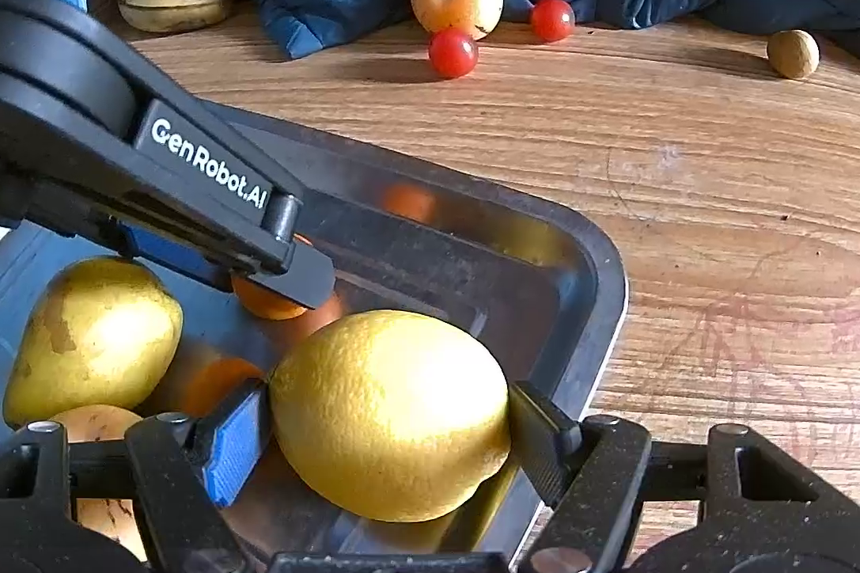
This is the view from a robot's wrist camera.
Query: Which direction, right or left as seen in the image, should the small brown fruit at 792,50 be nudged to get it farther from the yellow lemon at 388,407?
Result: right
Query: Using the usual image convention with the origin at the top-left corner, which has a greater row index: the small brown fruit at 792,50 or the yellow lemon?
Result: the yellow lemon
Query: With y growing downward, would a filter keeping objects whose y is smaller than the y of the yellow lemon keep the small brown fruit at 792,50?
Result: yes
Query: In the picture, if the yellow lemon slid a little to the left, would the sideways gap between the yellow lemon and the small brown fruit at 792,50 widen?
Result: yes
